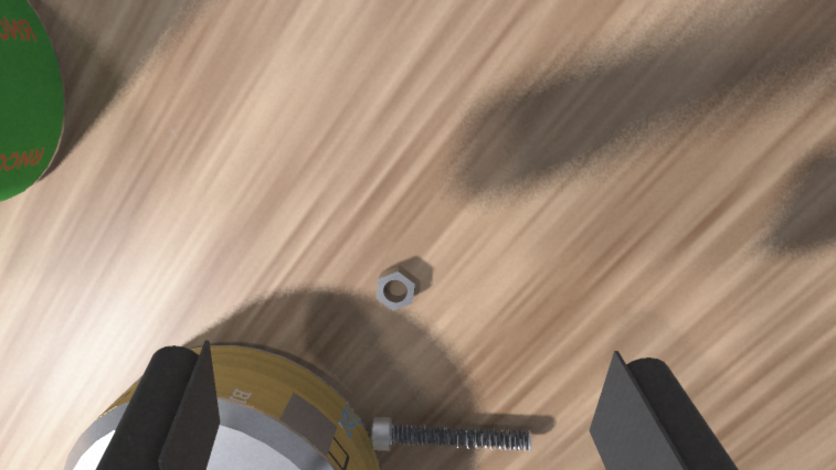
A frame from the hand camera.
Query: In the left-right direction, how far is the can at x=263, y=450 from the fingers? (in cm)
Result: 3.2 centimetres left
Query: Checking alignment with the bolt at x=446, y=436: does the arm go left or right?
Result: right
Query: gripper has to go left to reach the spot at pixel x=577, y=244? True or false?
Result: false
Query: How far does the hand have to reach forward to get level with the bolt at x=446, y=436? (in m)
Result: 0.033 metres
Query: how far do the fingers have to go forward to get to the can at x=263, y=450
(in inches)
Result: 0.5 inches
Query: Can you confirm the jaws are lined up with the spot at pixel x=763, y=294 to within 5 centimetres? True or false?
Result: false
